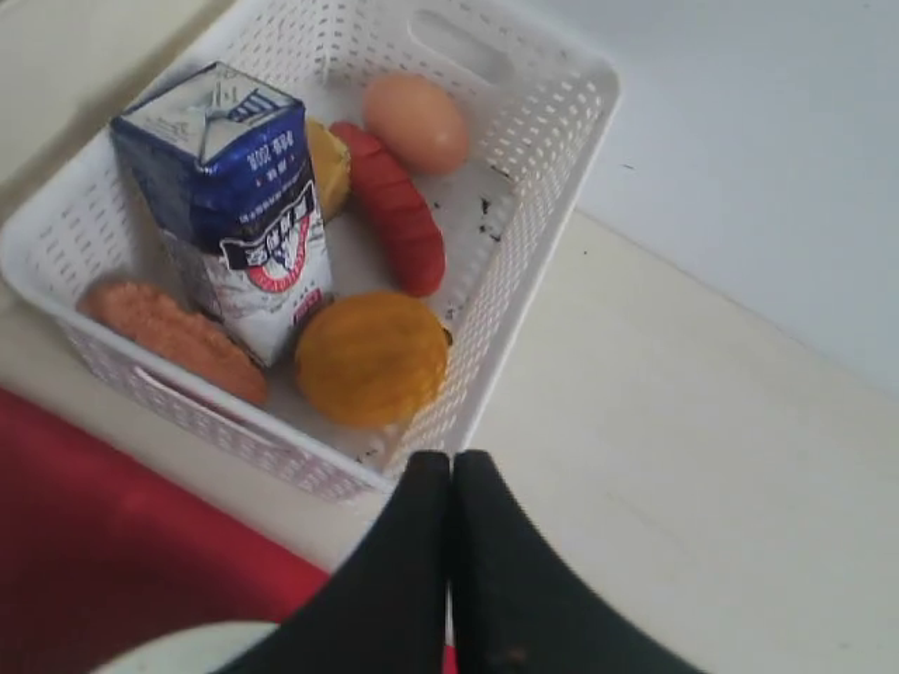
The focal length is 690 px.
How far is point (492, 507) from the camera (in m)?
0.095
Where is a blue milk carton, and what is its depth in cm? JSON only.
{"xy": [214, 148], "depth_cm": 20.2}
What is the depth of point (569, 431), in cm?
31.9
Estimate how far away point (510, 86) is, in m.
0.324
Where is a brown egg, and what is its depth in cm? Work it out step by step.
Location: (410, 113)
Edge pixels: (374, 80), (461, 163)
Span in the image = √((461 - 374)² + (163 - 80)²) = 120 px
True span ≈ 5.7 cm
Distance = focal length × true span / span in the image = 690 × 5.7 / 120 = 32.8 cm
